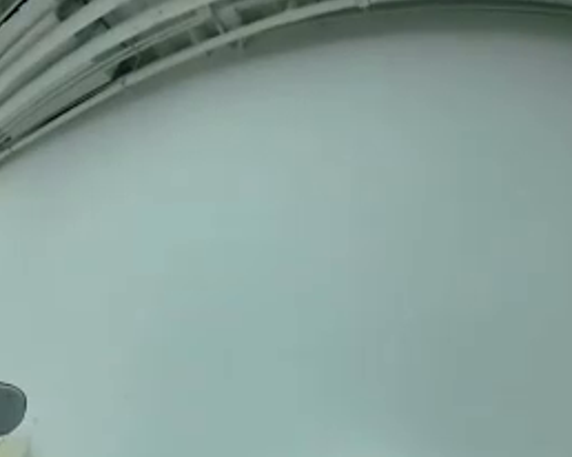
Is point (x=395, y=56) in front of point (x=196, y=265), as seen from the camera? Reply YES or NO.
NO.
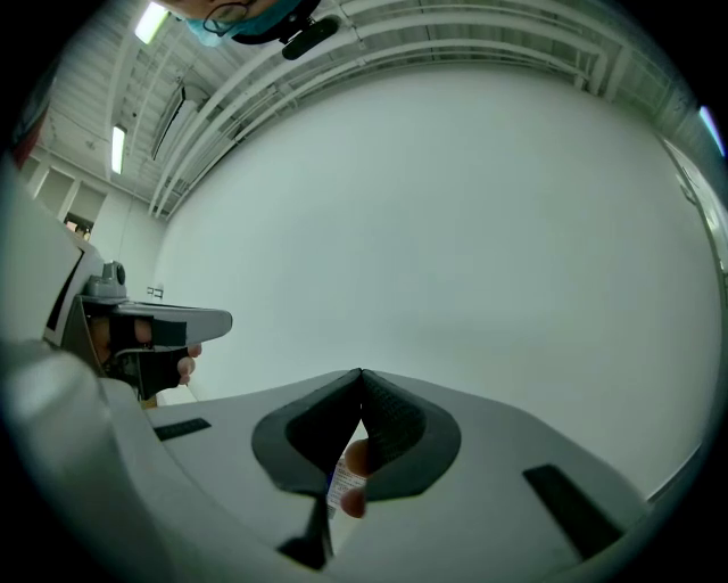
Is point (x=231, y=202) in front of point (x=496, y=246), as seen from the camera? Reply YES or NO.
NO.
